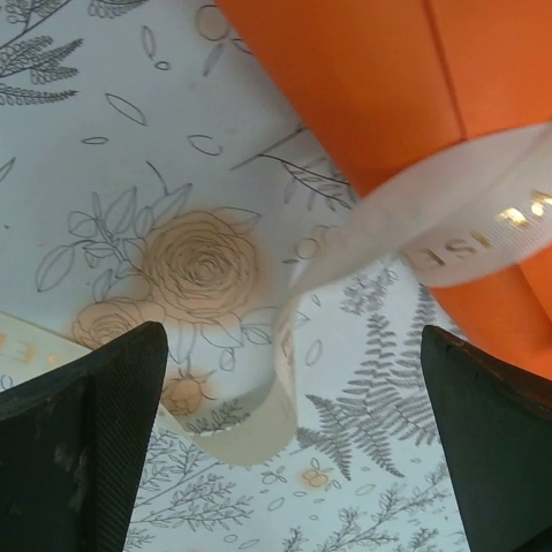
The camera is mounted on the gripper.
Operator: One statement says the orange paper at (393, 80) is right of the image centre; another says it is left. Which should be accepted, the first or the second?
Robot: the first
Operator: Would lifting the orange paper at (393, 80) straight up in the picture leave it on the left side of the image?
Robot: no
